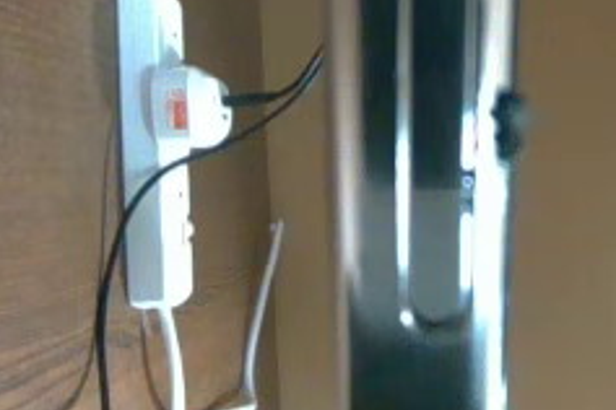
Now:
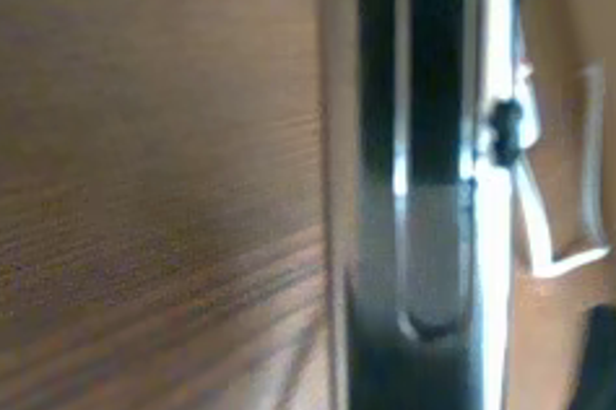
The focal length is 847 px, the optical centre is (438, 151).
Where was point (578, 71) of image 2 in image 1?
[267, 226]
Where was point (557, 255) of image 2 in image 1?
out of view
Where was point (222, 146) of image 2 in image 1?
out of view
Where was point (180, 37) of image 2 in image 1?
out of view
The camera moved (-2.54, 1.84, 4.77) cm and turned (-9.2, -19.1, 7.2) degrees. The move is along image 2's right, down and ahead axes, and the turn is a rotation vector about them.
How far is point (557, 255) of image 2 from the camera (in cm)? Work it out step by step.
Match in image 1: out of view, so can't triangulate
Estimated depth ≈ 64.9 cm
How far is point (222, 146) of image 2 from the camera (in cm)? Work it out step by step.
Match in image 1: out of view, so can't triangulate
Estimated depth ≈ 27.9 cm
